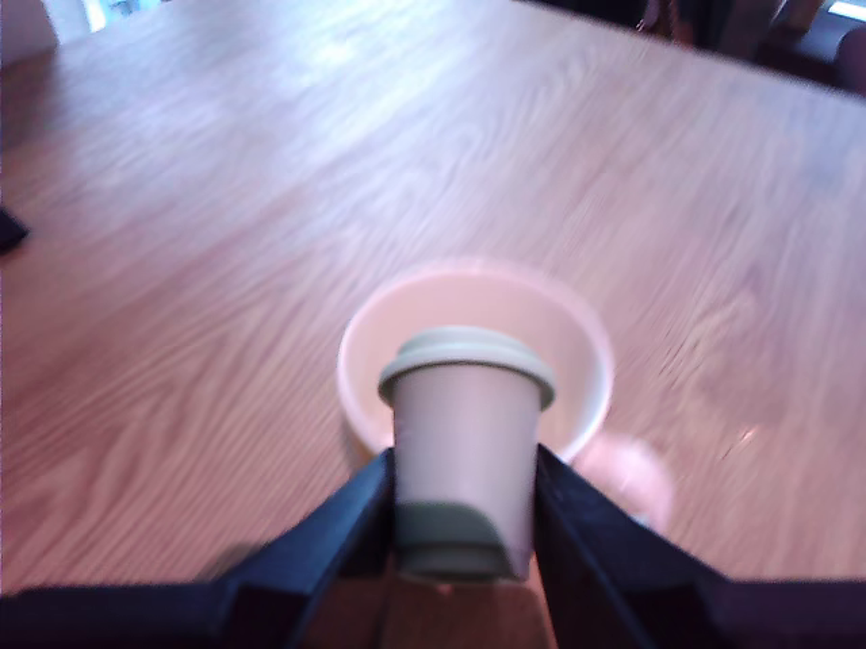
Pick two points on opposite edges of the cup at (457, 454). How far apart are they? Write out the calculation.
Physical span: about 2.5 cm
Opposite edges: (395, 454), (535, 454)
Apparent span = 535 - 395 = 140 px
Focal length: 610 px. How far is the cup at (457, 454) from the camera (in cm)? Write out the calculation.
Distance from the camera = focal length * physical span / apparent span = 610 * 2.5 / 140 = 10.9 cm
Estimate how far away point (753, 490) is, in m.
0.247
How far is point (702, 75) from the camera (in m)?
0.475
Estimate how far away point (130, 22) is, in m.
0.499
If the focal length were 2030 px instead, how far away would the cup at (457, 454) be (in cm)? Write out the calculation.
Distance from the camera = focal length * physical span / apparent span = 2030 * 2.5 / 140 = 36.2 cm
